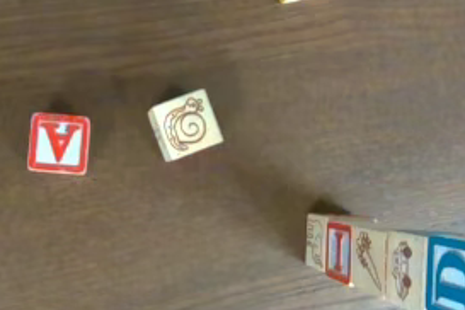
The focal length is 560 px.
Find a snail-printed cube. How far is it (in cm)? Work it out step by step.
Position in the image: (183, 118)
Opposite edges: (155, 136), (213, 115)
Size in pixels = sqrt((213 - 155)**2 + (136 - 115)**2) = 62 px
Real size ~ 3.3 cm
Distance from the camera = focal length * real size / size in pixels = 560 * 3.3 / 62 = 29.8 cm
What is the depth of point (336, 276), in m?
0.284
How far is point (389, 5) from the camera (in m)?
0.338
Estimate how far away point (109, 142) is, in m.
0.320
